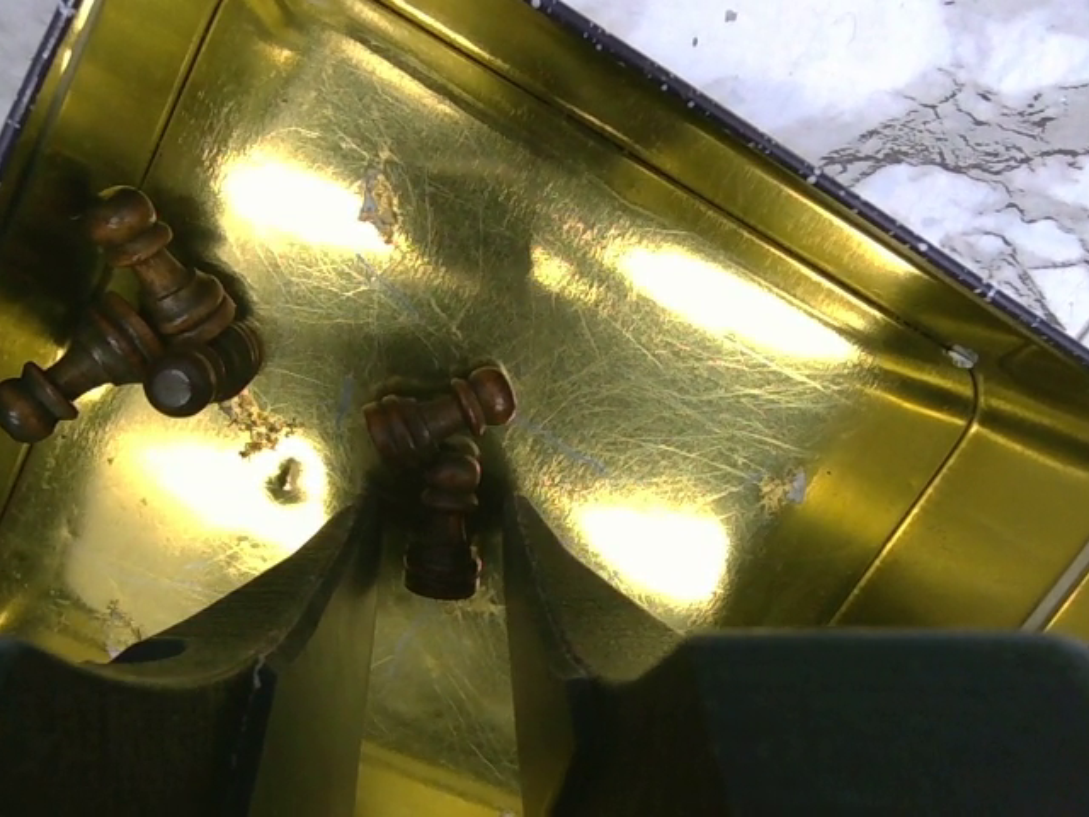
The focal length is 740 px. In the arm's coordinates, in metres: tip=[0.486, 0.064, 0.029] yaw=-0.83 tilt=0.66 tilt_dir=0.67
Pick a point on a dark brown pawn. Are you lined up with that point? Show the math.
Dark brown pawn: at (116, 348)
Where the gripper would land if lowered vertically: (440, 510)
Gap right in the image ≈ -0.054 m
Gap up in the image ≈ 0.034 m
Image right, in the arm's axes = (cos(yaw), sin(yaw)) = (cos(-0.83), sin(-0.83)) = (0.675, -0.738)
Image up, in the arm's axes = (-sin(yaw), cos(yaw)) = (0.738, 0.675)
Move = gap right * image right + gap up * image up = -0.054 * (0.675, -0.738) + 0.034 * (0.738, 0.675) = (-0.011, 0.063) m
Goal = tip + move = (0.486, 0.064) + (-0.011, 0.063) = (0.475, 0.127) m
Length of the move = sqrt((-0.011)^2 + 0.063^2) = 0.064 m
Lined up (within 0.02 m)? 0.064 >= 0.02, so no
